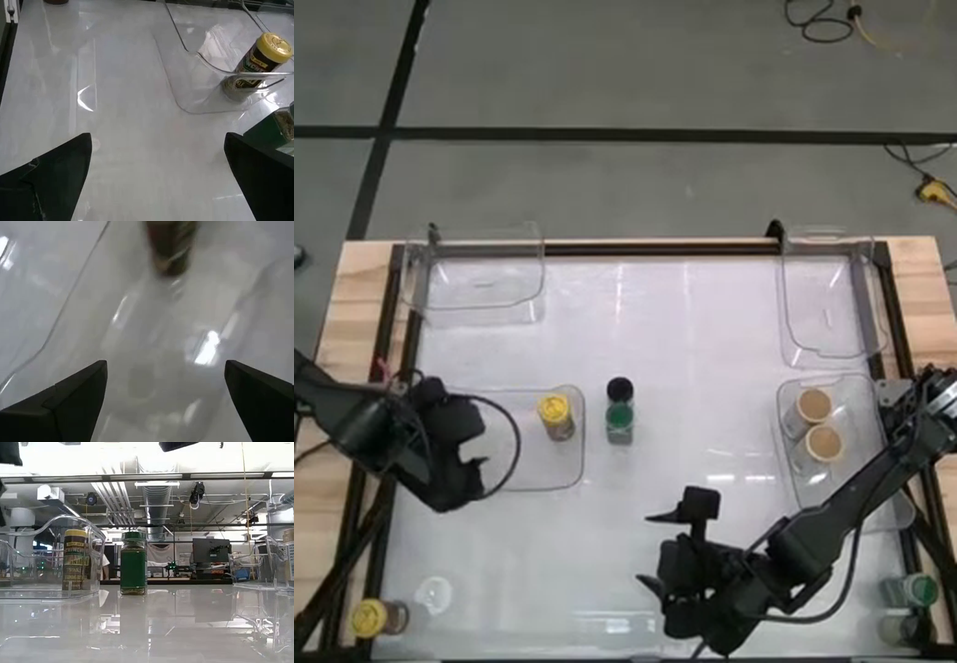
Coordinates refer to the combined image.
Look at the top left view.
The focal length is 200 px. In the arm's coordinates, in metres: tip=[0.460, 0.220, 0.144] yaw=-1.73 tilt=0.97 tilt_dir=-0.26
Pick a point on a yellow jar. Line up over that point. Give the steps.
Yellow jar: pixel (264, 61)
Where the gripper would land: (132, 198)
Offset right in the image ≈ 0.178 m
Offset up in the image ≈ 0.173 m
Image right, in the arm's axes = (cos(yaw), sin(yaw)) = (cos(-1.73), sin(-1.73)) = (-0.159, -0.987)
Image up, in the arm's axes = (-sin(yaw), cos(yaw)) = (0.987, -0.159)
Move = offset right × image right + offset up × image up = 0.178 × (-0.159, -0.987) + 0.173 × (0.987, -0.159) = (0.142, -0.203) m
New position = tip + move = (0.460, 0.220) + (0.142, -0.203) = (0.602, 0.017) m
Distance to move = √(0.142² + (-0.203)²) = 0.248 m
Lined up to begin with (within 0.02 m)? 0.248 ≥ 0.02, so no
